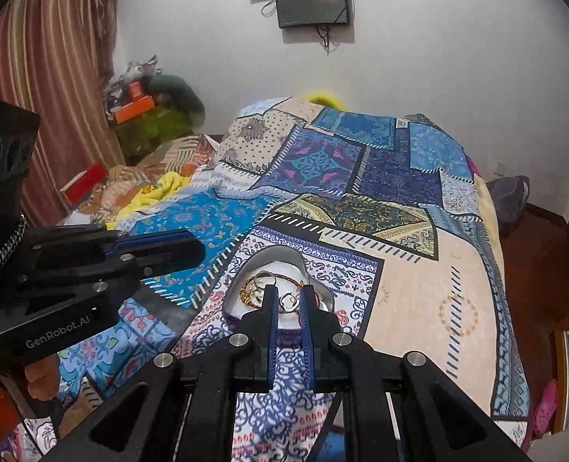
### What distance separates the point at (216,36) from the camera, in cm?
117.1 centimeters

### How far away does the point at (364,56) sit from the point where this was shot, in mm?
1017 millimeters

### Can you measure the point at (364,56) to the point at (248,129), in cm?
95.4 centimeters

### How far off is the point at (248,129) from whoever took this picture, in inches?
24.4 inches

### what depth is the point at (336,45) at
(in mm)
1028 millimeters

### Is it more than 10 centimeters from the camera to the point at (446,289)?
yes

